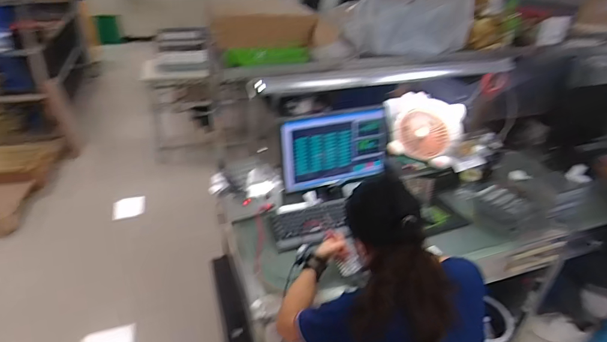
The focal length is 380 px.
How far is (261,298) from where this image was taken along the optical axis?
1.084 meters

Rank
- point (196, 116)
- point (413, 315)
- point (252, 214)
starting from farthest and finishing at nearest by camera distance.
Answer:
point (196, 116) → point (252, 214) → point (413, 315)

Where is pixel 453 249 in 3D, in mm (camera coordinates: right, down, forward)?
(649, 342, 1657)

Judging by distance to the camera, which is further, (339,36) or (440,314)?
(339,36)

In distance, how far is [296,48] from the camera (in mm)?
993

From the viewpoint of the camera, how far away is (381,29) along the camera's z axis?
106.2 centimetres

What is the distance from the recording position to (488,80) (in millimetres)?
1468

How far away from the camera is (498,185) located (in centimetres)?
167.6

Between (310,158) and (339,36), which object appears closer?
(339,36)

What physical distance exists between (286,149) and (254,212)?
24.8 centimetres

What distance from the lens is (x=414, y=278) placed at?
790 mm

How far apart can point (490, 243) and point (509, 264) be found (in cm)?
11.5

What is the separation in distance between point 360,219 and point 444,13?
0.634m

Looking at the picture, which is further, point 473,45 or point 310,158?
point 310,158

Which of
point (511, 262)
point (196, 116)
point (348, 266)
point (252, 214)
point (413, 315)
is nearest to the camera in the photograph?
point (413, 315)

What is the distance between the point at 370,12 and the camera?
40.03 inches

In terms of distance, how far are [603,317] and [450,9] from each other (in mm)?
1957

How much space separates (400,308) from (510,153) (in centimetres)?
101.3

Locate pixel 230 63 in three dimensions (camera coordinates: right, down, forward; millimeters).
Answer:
(-195, -286, 1021)

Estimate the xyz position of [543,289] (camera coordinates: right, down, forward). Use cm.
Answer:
(103.8, 51.2, 165.2)

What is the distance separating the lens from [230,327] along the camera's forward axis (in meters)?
1.409

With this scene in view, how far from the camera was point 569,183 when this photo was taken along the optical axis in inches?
58.57

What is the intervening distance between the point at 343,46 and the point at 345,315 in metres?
0.683
